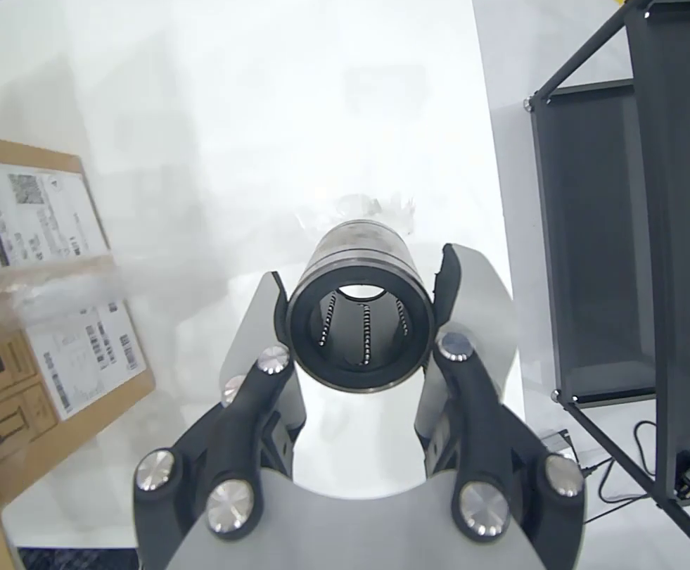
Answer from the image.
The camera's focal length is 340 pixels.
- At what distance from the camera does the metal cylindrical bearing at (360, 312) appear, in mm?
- Around 144 millimetres
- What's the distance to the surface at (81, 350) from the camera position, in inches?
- Around 10.9 inches
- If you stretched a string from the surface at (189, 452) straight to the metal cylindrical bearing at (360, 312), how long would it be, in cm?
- Around 8.1 centimetres
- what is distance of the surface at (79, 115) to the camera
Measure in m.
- Around 0.315 metres
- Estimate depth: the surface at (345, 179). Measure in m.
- Around 0.296 metres
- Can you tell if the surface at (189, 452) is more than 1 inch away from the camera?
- Yes
